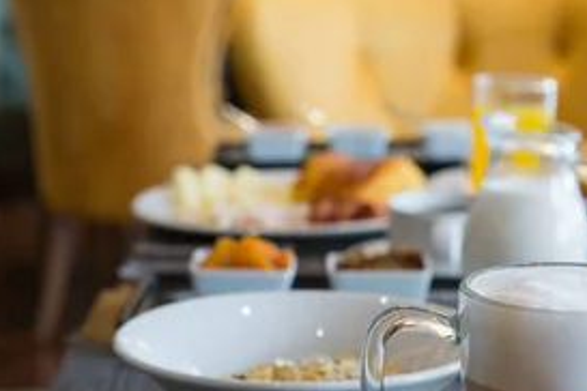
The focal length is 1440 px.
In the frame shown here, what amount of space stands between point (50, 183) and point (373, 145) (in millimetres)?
1766

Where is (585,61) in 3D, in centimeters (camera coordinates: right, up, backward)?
(55, 25, -269)

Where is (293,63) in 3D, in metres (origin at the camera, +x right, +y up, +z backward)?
(0.00, 0.23, -2.53)

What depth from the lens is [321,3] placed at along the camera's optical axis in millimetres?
2591

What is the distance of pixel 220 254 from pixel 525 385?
0.52 metres

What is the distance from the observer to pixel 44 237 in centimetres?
476

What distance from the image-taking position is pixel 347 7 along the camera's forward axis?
2.62 metres

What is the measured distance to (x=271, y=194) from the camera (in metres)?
1.49

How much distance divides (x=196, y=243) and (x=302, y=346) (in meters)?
0.49

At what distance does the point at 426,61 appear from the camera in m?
2.65

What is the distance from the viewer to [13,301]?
13.2 feet

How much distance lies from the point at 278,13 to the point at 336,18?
133 millimetres

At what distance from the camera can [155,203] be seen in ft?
4.67

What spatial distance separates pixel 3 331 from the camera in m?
3.70

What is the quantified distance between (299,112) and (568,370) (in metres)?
1.99

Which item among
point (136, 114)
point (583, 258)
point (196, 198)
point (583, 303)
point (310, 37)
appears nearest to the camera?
point (583, 303)

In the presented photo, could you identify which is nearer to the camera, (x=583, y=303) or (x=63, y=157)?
(x=583, y=303)

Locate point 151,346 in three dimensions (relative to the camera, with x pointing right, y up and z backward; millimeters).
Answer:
(-78, -83, -783)

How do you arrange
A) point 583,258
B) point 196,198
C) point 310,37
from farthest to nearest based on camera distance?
1. point 310,37
2. point 196,198
3. point 583,258

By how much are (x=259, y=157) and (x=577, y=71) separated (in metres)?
1.13

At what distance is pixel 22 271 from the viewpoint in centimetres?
443

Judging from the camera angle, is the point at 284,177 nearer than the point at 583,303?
No

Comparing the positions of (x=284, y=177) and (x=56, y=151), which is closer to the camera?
(x=284, y=177)
